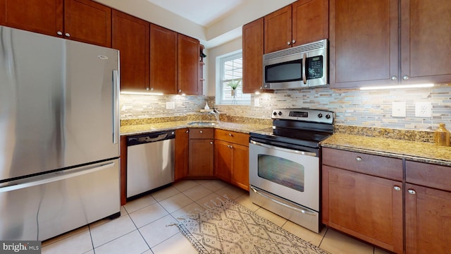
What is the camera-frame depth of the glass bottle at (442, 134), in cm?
146.2
